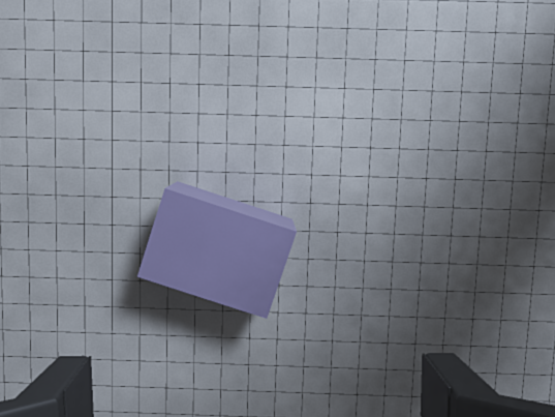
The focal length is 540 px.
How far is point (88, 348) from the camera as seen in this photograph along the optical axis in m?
0.323

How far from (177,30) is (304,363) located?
20.8 cm

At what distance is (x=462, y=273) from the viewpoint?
1.061ft

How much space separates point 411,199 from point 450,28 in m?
0.097

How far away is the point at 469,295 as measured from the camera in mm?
325

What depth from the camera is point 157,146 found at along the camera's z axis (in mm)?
308

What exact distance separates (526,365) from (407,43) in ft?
0.664

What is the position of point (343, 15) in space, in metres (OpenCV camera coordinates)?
(0.037, -0.108, 0.301)

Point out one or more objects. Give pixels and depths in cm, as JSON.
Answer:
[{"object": "block", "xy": [217, 248], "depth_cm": 27.5}]

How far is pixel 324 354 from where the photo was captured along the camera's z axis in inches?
12.90

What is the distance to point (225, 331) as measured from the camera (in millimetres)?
324

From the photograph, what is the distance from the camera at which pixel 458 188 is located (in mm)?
316

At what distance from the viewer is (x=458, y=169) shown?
0.315 meters

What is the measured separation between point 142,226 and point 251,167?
7.3cm

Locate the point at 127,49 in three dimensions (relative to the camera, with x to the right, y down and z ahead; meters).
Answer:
(-0.085, -0.090, 0.300)
